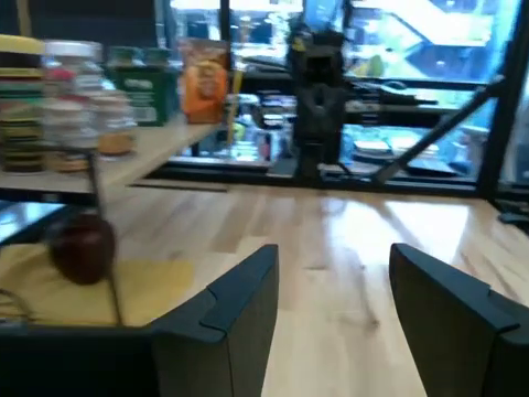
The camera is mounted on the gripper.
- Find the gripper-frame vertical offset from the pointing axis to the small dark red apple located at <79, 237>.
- Shift 10.6 cm down.
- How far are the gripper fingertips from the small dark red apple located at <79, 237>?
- 35.3 cm away.
